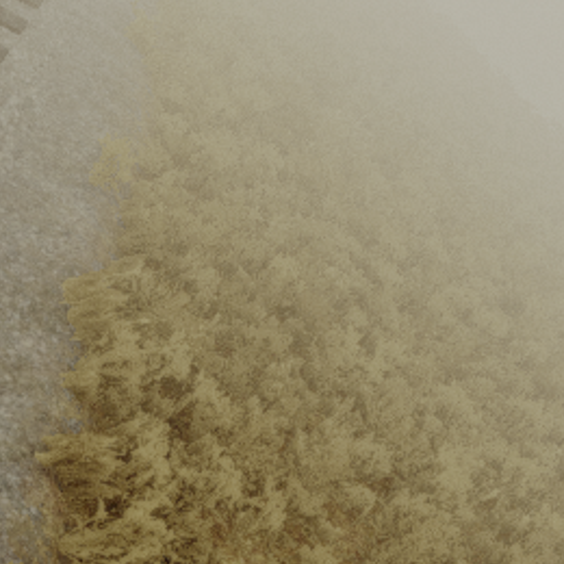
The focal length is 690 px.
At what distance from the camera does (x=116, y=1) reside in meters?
12.6

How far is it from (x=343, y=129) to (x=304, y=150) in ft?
5.89

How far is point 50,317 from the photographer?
5.73 metres

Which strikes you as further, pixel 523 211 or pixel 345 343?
pixel 523 211

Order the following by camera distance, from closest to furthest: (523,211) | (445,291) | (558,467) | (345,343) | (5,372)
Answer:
(5,372)
(345,343)
(558,467)
(445,291)
(523,211)

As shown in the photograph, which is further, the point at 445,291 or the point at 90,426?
the point at 445,291

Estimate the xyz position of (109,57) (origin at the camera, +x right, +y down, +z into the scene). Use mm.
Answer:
(-2462, -3020, 10638)

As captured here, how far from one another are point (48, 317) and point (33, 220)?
130cm

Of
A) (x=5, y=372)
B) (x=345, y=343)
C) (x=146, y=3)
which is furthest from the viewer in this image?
(x=146, y=3)

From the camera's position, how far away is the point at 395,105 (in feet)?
62.6

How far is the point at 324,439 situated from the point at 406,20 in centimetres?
2592

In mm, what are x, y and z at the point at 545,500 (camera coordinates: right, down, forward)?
(3111, 2598, 7952)

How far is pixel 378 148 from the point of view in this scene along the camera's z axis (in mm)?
14927

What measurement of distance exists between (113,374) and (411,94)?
15.2 metres

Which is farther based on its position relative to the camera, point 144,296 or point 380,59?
point 380,59

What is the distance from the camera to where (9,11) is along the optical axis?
30.9 ft

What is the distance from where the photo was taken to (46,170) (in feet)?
24.4

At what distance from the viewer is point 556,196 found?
19.8m

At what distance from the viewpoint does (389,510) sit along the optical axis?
632 cm

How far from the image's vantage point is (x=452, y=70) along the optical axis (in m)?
26.8

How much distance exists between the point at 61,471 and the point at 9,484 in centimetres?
44

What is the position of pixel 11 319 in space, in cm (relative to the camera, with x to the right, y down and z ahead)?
(-213, 33, 544)

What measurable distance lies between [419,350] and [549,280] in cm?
612
